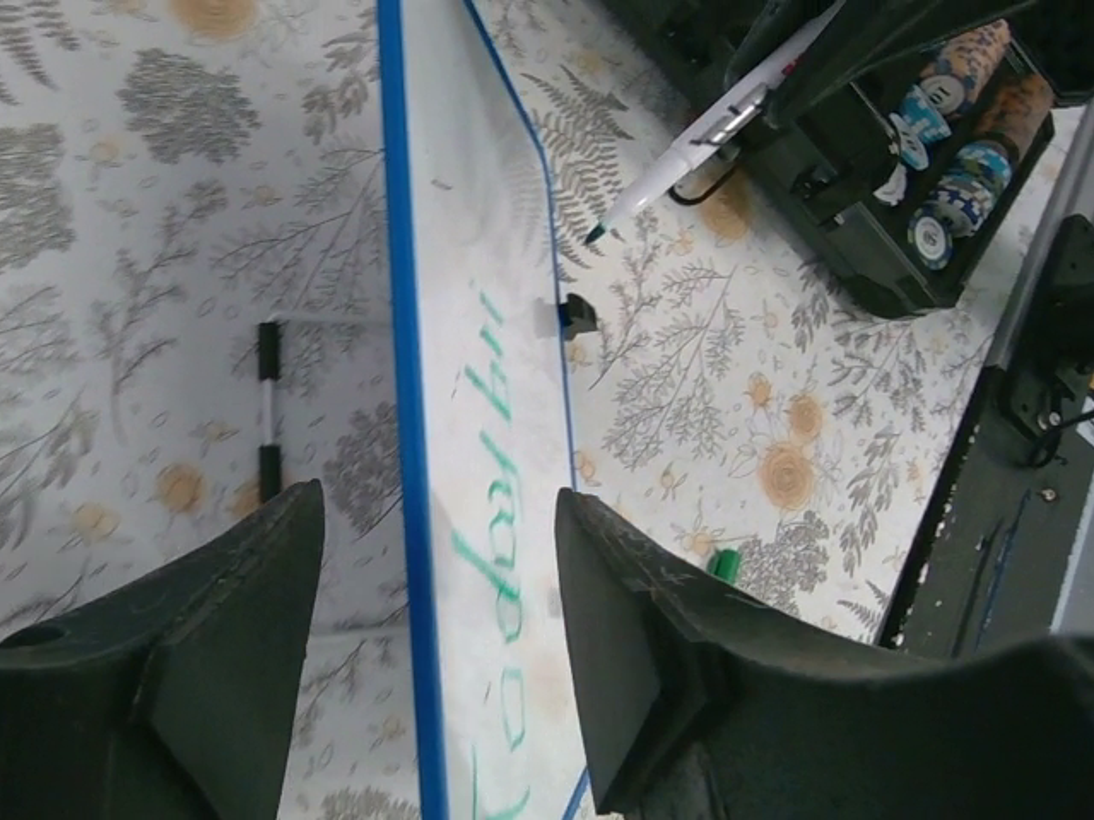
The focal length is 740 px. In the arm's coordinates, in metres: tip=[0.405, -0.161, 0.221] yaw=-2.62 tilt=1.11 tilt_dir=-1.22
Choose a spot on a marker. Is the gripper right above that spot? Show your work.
Marker: pixel (734, 110)
Spot straight below the gripper: (417, 515)
Gap right in the picture ≈ 0.087 m
Gap up in the picture ≈ 0.114 m
Picture right, in the arm's axes = (cos(yaw), sin(yaw)) = (cos(-2.62), sin(-2.62)) = (-0.867, -0.498)
Picture up, in the arm's axes = (-sin(yaw), cos(yaw)) = (0.498, -0.867)
Move = gap right × picture right + gap up × picture up = 0.087 × (-0.867, -0.498) + 0.114 × (0.498, -0.867) = (-0.019, -0.142) m
Target = tip + move = (0.405, -0.161) + (-0.019, -0.142) = (0.386, -0.303) m
Length of the move = √((-0.019)² + (-0.142)²) = 0.143 m
Lined up (within 0.02 m)? 0.143 ≥ 0.02, so no
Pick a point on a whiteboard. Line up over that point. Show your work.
Whiteboard: pixel (467, 171)
Spot straight below the gripper: (417, 515)
Gap right in the picture ≈ 0.028 m
Gap up in the picture ≈ 0.113 m
Picture right, in the arm's axes = (cos(yaw), sin(yaw)) = (cos(-2.62), sin(-2.62)) = (-0.867, -0.498)
Picture up, in the arm's axes = (-sin(yaw), cos(yaw)) = (0.498, -0.867)
Move = gap right × picture right + gap up × picture up = 0.028 × (-0.867, -0.498) + 0.113 × (0.498, -0.867) = (0.032, -0.112) m
Target = tip + move = (0.405, -0.161) + (0.032, -0.112) = (0.437, -0.273) m
Length of the move = √(0.032² + (-0.112)²) = 0.116 m
Lined up to begin with (within 0.02 m)? 0.116 ≥ 0.02, so no
